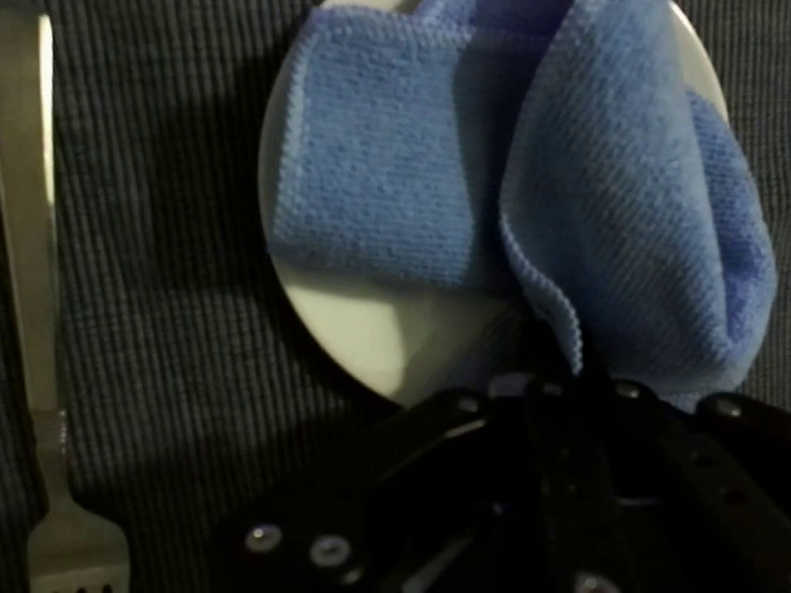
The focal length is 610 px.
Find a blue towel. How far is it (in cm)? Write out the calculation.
Position in the image: (513, 166)
Edge pixels: (288, 91), (763, 222)
Span in the image = √((763 - 288)² + (222 - 91)²) = 493 px
True span ≈ 11.7 cm
Distance = focal length × true span / span in the image = 610 × 11.7 / 493 = 14.5 cm
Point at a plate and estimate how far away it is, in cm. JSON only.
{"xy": [395, 332], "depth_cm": 17.6}
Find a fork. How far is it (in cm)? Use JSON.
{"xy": [78, 544], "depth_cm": 17.1}
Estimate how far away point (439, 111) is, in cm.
14.5
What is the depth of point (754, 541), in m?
0.076
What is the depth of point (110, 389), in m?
0.168
